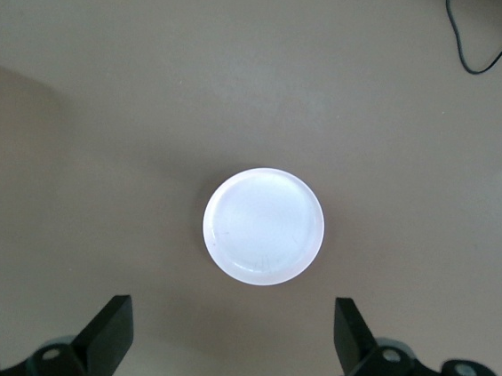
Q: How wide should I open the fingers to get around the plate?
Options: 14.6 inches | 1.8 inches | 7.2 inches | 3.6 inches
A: 7.2 inches
